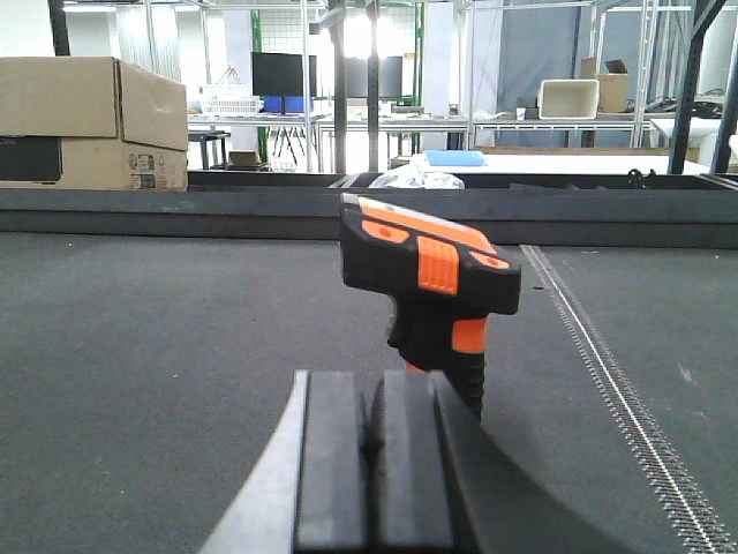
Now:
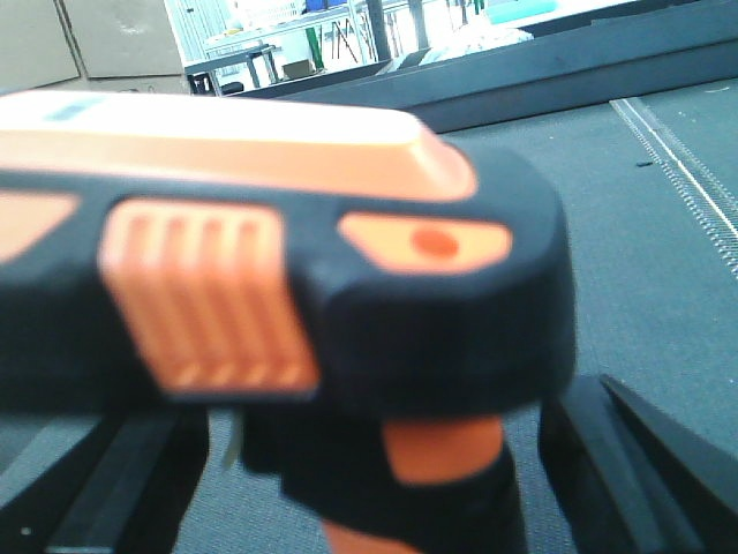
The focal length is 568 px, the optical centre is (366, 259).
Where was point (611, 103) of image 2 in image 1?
[520, 246]
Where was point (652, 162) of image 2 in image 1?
[543, 287]
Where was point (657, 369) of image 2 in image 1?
[534, 390]
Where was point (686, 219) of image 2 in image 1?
[559, 322]
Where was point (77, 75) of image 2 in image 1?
[114, 136]
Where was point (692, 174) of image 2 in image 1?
[566, 299]
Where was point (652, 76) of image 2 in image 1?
[548, 234]
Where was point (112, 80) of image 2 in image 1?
[137, 145]
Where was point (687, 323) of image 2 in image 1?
[552, 372]
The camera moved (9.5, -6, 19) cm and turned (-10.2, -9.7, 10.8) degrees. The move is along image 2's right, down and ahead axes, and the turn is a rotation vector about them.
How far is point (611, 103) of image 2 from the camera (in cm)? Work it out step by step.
In image 1: (520, 246)
Lens distortion: small
With the camera's turn undone = (520, 246) rotated by (10.2, 9.7, -10.8) degrees = (619, 98)
Shift in x = 619 − 611 = 8 px, too small to triangulate
Depth by eye ≈ 63.8 cm
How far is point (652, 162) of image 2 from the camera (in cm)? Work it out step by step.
In image 1: (543, 287)
Lens distortion: small
With the camera's turn undone = (543, 287) rotated by (10.2, 9.7, -10.8) degrees = (651, 138)
Shift in y = 138 − 162 = -24 px
Pixels from centre = 138 − 259 = -121 px
Depth = (focal length × move down − pixels from centre × move ahead) ÷ shift = (568 × (-6) − (-121) × 19) ÷ (-24) = (-3408 − (-2299)) ÷ (-24) = -1109 ÷ (-24) = 46.2 cm
